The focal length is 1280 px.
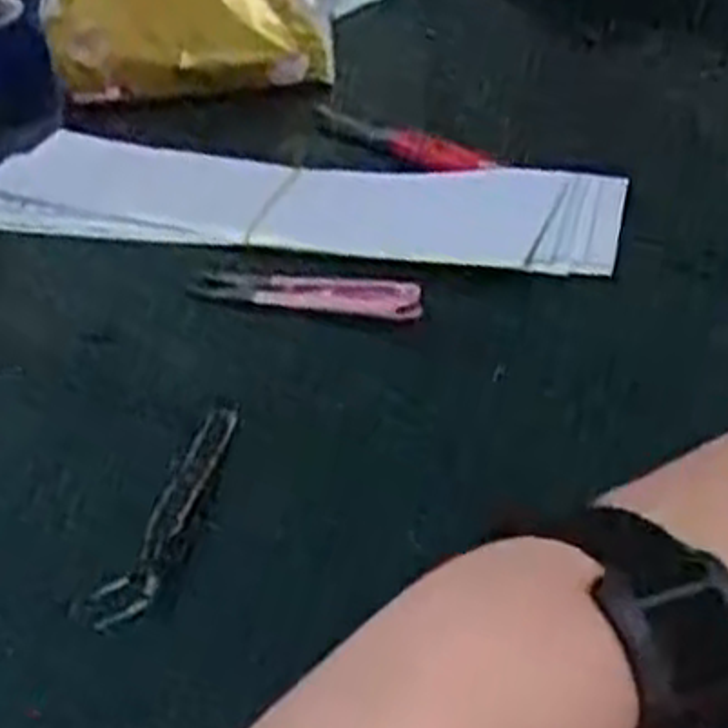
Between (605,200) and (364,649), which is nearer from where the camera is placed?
(364,649)

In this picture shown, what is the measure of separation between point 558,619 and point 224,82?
1.677ft

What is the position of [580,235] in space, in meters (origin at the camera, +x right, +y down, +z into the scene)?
(0.091, -0.054, 0.550)

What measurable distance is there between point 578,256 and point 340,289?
0.10 meters

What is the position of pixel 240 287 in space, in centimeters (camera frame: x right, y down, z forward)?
(-5.2, -3.1, 53.8)

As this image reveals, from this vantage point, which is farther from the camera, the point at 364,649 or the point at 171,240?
the point at 171,240

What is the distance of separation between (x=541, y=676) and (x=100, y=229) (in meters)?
0.39

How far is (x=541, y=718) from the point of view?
24.8 cm

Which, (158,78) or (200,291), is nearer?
(200,291)

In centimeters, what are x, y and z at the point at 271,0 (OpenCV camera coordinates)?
(-5.1, -19.7, 71.3)

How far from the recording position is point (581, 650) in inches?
10.12

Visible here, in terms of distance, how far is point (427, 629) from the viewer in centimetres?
25.7

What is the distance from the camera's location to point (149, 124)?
2.347 ft

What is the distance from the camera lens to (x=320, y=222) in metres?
0.58

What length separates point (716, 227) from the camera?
121.9 cm

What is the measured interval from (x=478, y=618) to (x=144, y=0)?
51.6 cm

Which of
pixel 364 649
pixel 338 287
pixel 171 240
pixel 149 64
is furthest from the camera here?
pixel 149 64

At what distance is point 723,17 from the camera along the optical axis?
41.29 inches

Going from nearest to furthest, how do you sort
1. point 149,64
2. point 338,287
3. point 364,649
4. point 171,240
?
point 364,649 → point 338,287 → point 171,240 → point 149,64

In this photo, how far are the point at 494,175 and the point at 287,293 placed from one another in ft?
0.41

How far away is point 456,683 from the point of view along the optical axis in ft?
0.82

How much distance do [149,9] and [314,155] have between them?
0.12 m

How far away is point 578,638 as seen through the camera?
25.9 centimetres
